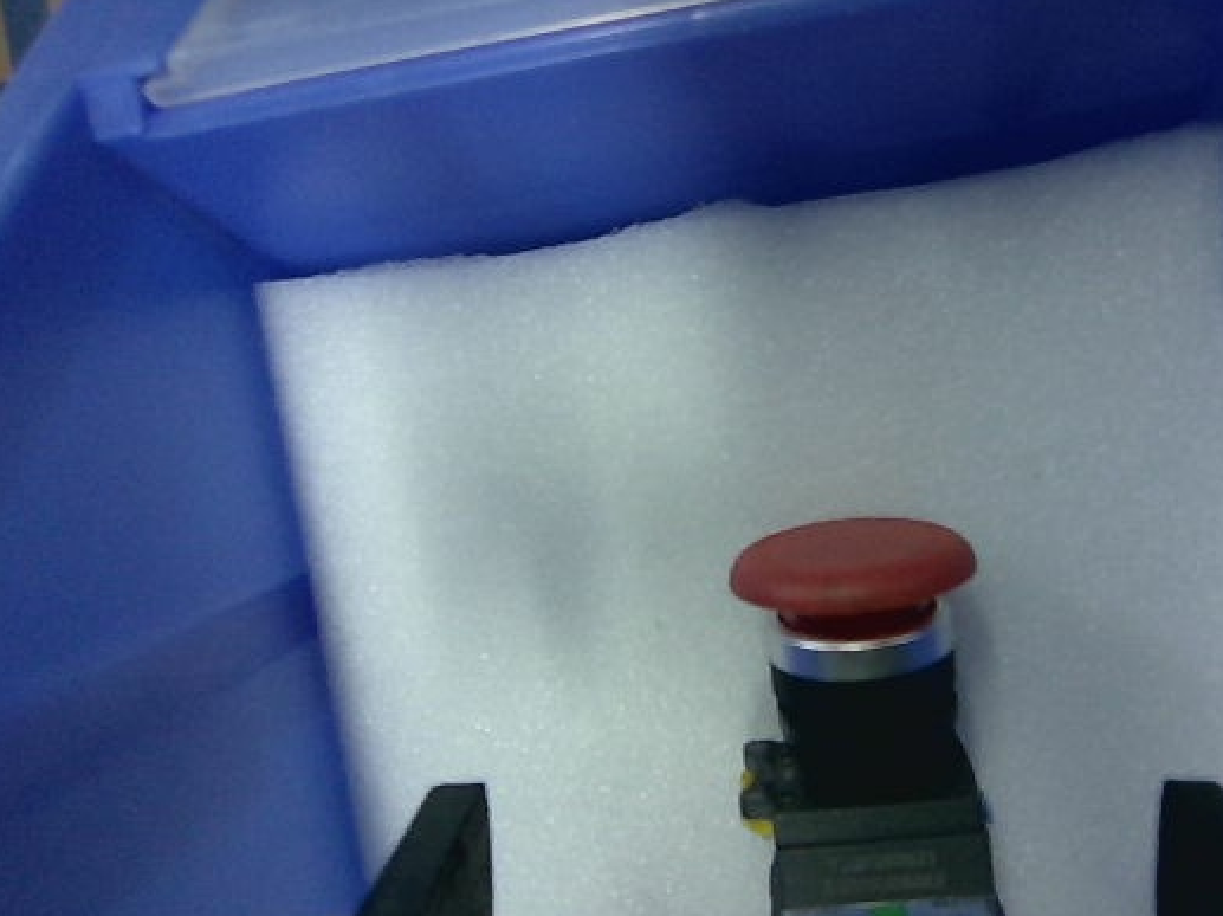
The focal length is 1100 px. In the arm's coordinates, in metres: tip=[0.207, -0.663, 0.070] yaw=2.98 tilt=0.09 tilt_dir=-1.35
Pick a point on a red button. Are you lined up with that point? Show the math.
Red button: pixel (855, 727)
Spot straight below the gripper: (832, 790)
Gap right in the image ≈ 0.003 m
Gap up in the image ≈ 0.010 m
Image right, in the arm's axes = (cos(yaw), sin(yaw)) = (cos(2.98), sin(2.98)) = (-0.987, 0.161)
Image up, in the arm's axes = (-sin(yaw), cos(yaw)) = (-0.161, -0.987)
Move = gap right * image right + gap up * image up = 0.003 * (-0.987, 0.161) + 0.010 * (-0.161, -0.987) = (-0.005, -0.009) m
Target = tip + move = (0.207, -0.663) + (-0.005, -0.009) = (0.202, -0.672) m
Distance to move = sqrt((-0.005)^2 + (-0.009)^2) = 0.010 m
Lined up (within 0.02 m)? 0.010 < 0.02, so yes
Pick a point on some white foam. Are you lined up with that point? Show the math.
White foam: pixel (580, 455)
Spot straight below the gripper: (832, 790)
Gap right in the image ≈ -0.042 m
Gap up in the image ≈ 0.049 m
Image right, in the arm's axes = (cos(yaw), sin(yaw)) = (cos(2.98), sin(2.98)) = (-0.987, 0.161)
Image up, in the arm's axes = (-sin(yaw), cos(yaw)) = (-0.161, -0.987)
Move = gap right * image right + gap up * image up = -0.042 * (-0.987, 0.161) + 0.049 * (-0.161, -0.987) = (0.034, -0.055) m
Target = tip + move = (0.207, -0.663) + (0.034, -0.055) = (0.241, -0.718) m
Distance to move = sqrt(0.034^2 + (-0.055)^2) = 0.065 m
Lined up (within 0.02 m)? 0.065 >= 0.02, so no
